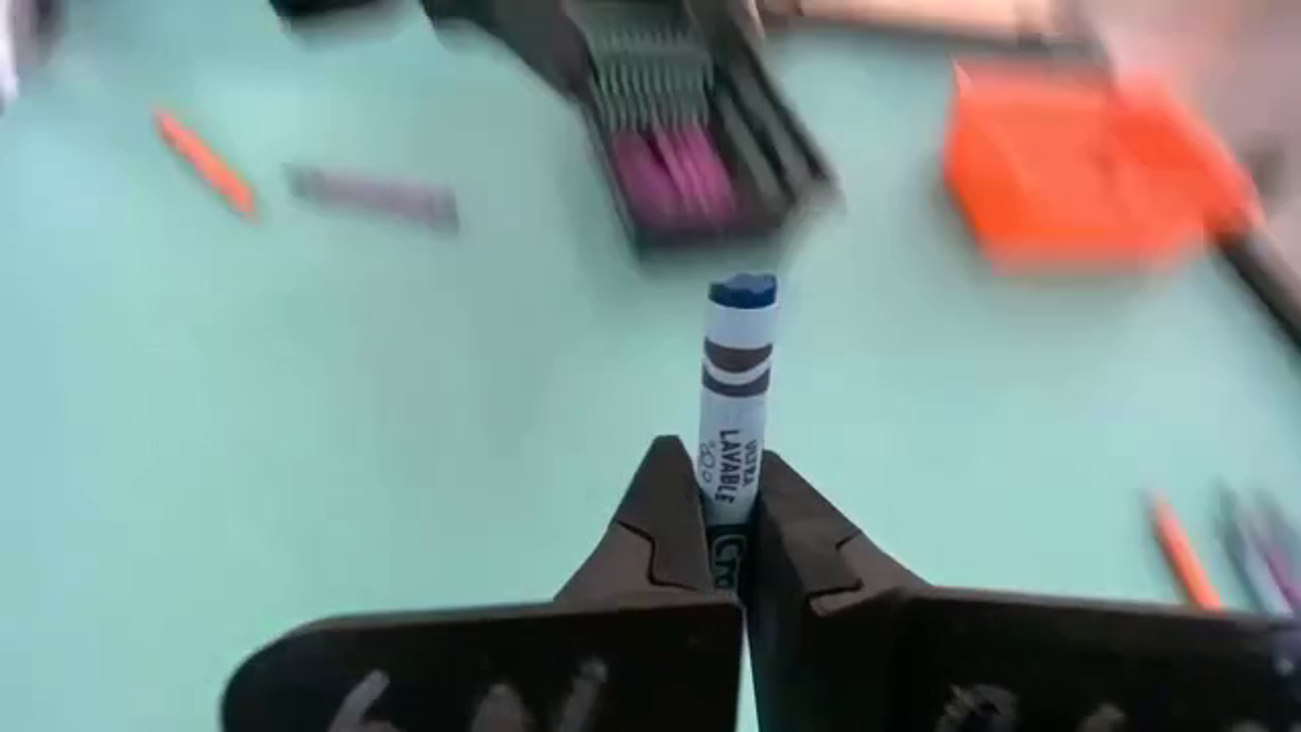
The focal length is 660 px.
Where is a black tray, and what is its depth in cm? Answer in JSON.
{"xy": [682, 127], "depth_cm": 41.6}
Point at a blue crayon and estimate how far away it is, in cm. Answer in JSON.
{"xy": [734, 397], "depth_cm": 8.1}
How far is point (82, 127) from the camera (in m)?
0.346
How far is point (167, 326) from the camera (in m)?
0.286
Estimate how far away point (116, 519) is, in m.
0.235
